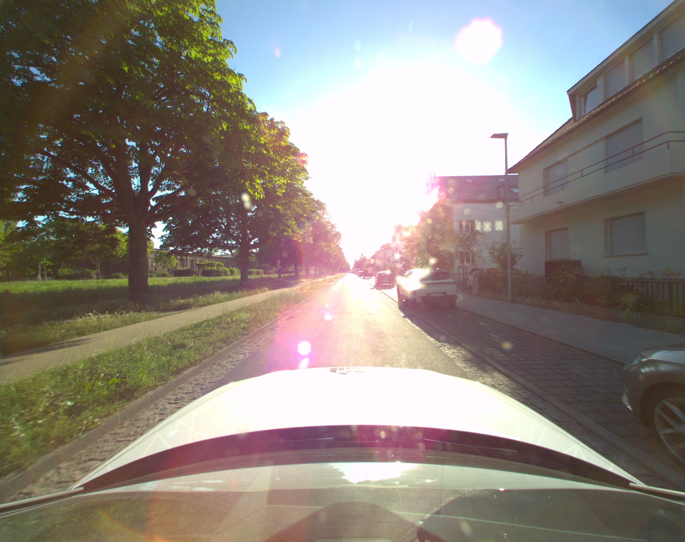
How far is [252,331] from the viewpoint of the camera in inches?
263

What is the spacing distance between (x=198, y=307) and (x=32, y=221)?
6828 mm

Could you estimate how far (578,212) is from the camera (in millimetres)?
10853

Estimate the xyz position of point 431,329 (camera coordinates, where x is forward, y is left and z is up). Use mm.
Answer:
(6944, -2284, -1610)

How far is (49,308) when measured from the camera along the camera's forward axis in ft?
32.0

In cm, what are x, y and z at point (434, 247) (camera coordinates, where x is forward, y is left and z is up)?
(2357, -802, 198)

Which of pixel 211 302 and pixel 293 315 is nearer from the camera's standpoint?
pixel 293 315

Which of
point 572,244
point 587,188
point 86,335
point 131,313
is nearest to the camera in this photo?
point 86,335

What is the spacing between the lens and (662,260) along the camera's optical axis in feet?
26.1

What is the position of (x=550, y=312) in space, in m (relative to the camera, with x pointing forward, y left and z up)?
(8.14, -6.45, -1.35)

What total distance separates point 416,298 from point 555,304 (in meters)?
4.52

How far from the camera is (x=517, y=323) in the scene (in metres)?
7.03

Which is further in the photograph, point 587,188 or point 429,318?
point 587,188

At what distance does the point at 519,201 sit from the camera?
14.0 metres

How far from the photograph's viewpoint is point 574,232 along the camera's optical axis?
11031 mm

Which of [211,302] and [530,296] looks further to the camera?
[211,302]

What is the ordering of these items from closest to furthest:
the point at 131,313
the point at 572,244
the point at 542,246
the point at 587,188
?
the point at 131,313, the point at 587,188, the point at 572,244, the point at 542,246

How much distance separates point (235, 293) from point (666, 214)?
690 inches

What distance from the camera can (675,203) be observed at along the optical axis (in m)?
7.63

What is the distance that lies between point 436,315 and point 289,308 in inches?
229

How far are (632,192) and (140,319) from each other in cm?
1621

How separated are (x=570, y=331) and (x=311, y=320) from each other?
686 cm

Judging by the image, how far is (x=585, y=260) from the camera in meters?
10.6
